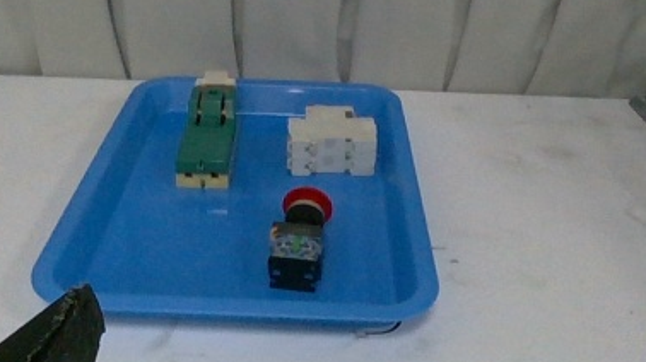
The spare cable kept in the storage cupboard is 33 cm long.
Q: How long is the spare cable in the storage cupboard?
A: The spare cable is 33 cm long.
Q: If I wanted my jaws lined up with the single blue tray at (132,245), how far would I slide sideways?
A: Left by 5 in.
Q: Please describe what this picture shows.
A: A blue tray on a white surface holds a green device, a white block-shaped device and a black part with a round red top, with pale folded material behind it.
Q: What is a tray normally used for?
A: A tray is normally used for holding or carrying things.
